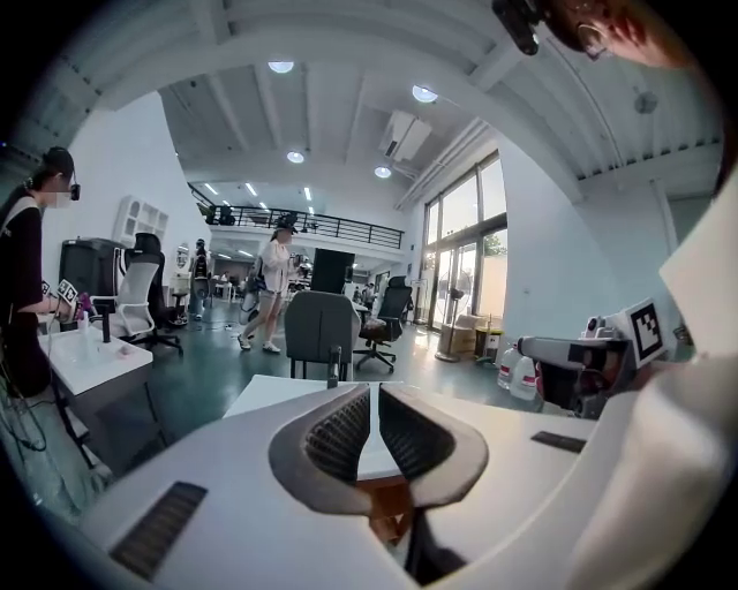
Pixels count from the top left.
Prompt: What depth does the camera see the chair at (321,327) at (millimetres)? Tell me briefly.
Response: Relative to the camera, the chair at (321,327) sits at a depth of 950 mm.

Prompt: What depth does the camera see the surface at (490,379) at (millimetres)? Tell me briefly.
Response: Relative to the camera, the surface at (490,379) sits at a depth of 1802 mm.

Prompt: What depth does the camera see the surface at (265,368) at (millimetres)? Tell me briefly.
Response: Relative to the camera, the surface at (265,368) sits at a depth of 1588 mm.

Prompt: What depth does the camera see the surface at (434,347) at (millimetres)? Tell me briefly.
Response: Relative to the camera, the surface at (434,347) sits at a depth of 3210 mm.

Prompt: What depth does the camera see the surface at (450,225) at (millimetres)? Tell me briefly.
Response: Relative to the camera, the surface at (450,225) sits at a depth of 4535 mm.

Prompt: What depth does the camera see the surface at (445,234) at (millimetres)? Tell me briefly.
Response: Relative to the camera, the surface at (445,234) sits at a depth of 4729 mm.

